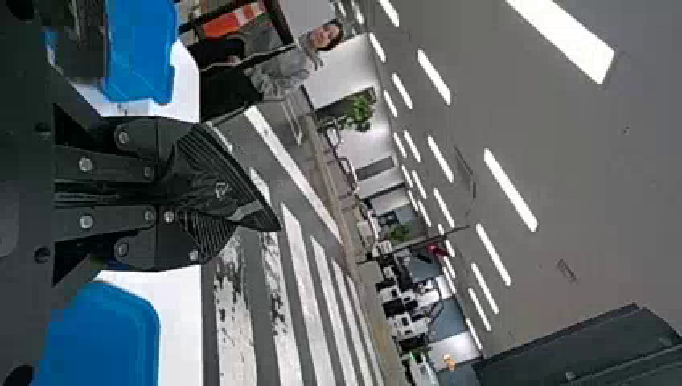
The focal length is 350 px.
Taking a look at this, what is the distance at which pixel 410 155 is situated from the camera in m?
8.843

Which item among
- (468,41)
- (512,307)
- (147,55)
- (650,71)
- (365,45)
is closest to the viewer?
(147,55)

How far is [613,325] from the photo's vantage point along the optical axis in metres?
1.348

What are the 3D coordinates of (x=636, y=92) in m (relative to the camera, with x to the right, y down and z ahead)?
(1.834, -0.628, 2.193)

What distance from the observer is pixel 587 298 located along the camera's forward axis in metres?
3.653

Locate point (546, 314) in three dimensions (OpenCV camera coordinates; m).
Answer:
(2.850, 1.759, 4.950)

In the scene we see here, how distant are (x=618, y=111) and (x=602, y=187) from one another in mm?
713

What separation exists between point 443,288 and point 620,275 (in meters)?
7.686

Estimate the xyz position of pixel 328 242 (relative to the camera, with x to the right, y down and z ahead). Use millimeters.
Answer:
(-295, 851, 5879)

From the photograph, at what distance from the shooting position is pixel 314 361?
10.236 ft

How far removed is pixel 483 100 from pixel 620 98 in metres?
2.242

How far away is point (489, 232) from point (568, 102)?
3685mm

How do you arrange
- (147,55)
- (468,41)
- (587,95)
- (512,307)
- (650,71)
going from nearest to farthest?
(147,55)
(650,71)
(587,95)
(468,41)
(512,307)

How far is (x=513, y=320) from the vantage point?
668.7 cm

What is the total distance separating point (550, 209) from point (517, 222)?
1055 millimetres

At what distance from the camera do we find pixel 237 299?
221.1cm

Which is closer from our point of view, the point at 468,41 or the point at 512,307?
the point at 468,41

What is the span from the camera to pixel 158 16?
2.242 ft

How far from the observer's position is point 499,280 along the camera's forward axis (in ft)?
21.793

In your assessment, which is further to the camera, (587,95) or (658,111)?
(587,95)

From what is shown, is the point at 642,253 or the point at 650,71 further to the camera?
the point at 642,253

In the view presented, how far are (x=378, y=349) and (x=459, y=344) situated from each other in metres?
4.935

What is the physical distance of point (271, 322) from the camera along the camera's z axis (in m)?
2.565
